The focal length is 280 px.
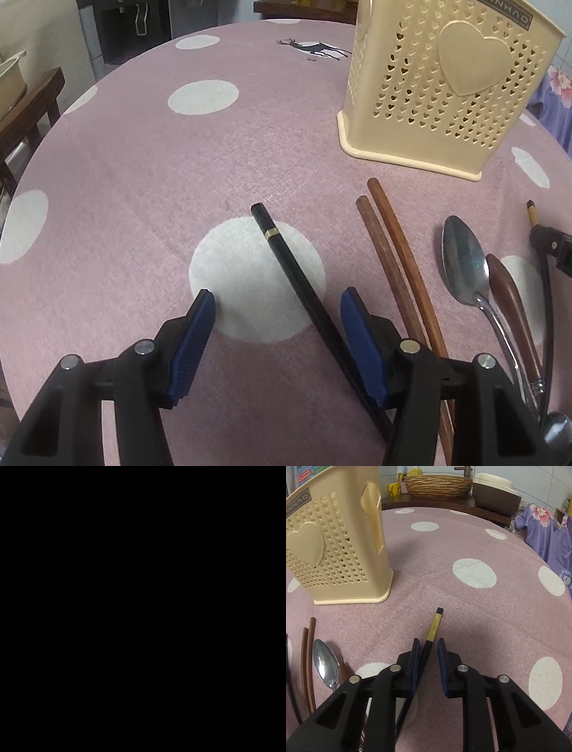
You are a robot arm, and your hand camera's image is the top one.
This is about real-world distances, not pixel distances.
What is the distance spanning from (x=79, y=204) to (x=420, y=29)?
0.792ft

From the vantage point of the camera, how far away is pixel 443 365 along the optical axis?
6.5 cm

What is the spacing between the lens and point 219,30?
14.45 inches

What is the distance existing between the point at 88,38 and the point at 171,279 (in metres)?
0.976

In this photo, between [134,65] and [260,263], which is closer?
[260,263]

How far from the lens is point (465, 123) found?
152 mm

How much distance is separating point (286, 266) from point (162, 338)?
0.242 ft

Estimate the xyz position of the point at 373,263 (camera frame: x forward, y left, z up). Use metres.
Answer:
(0.144, -0.048, -0.017)

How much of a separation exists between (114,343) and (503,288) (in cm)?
22.1

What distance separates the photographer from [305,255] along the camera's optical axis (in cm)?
14.5

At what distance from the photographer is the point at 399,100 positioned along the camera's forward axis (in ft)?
0.490

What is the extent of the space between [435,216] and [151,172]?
198 mm

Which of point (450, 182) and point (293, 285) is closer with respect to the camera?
point (293, 285)

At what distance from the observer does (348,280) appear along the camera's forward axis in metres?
0.138

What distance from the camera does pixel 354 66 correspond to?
6.41 inches

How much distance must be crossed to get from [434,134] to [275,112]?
131 mm

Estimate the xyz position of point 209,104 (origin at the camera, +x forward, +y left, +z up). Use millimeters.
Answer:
(222, 68, 115)

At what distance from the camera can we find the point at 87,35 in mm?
539

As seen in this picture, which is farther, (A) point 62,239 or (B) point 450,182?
(B) point 450,182

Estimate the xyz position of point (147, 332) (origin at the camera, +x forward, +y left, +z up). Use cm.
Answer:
(11.4, 6.6, -4.8)

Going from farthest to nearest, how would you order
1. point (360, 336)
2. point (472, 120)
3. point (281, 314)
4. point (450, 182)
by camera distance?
1. point (450, 182)
2. point (472, 120)
3. point (281, 314)
4. point (360, 336)

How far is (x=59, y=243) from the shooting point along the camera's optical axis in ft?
0.440

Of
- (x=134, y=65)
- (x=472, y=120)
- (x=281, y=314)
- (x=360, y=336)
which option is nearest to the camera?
(x=360, y=336)
